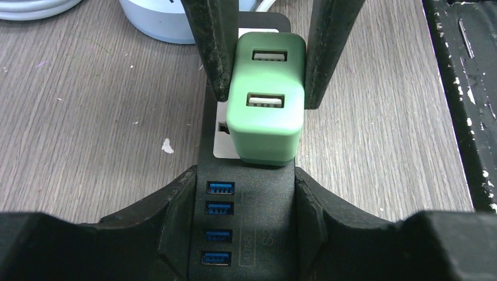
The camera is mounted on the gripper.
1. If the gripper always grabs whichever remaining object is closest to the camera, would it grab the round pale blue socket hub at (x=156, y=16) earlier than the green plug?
no
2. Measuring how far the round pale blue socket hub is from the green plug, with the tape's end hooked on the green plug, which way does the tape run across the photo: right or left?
left
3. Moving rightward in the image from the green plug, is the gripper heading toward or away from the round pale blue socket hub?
away from
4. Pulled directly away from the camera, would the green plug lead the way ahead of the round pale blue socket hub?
no
